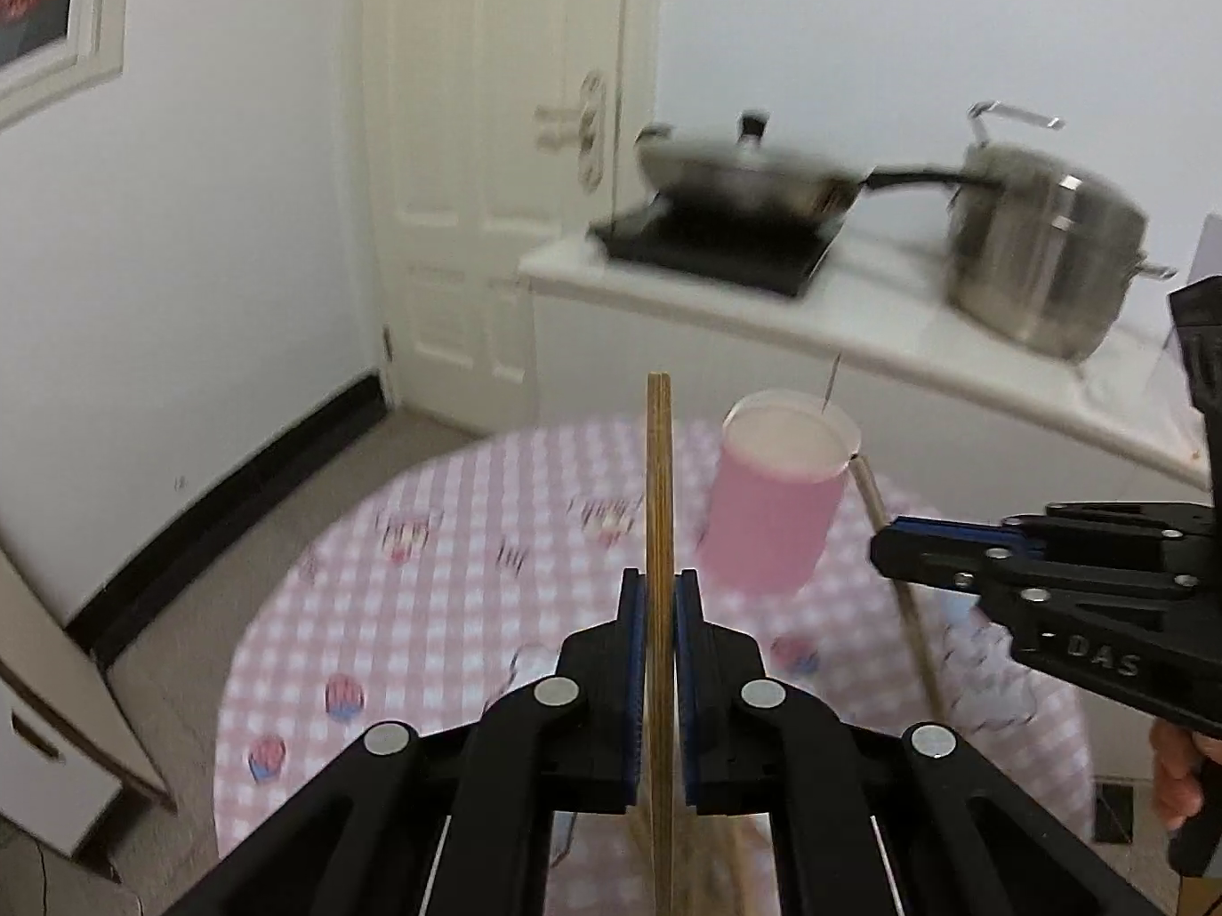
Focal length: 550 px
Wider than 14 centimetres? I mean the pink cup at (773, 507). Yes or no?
No
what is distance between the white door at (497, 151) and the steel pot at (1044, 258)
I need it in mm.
Roughly 1106 millimetres.
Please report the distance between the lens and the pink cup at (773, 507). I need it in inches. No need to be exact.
Close to 12 inches.
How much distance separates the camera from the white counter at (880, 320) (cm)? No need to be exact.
It's 58 centimetres away.
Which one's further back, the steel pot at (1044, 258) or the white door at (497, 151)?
It's the white door.
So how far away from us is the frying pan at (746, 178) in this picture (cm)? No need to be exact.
Somewhere near 58 centimetres.
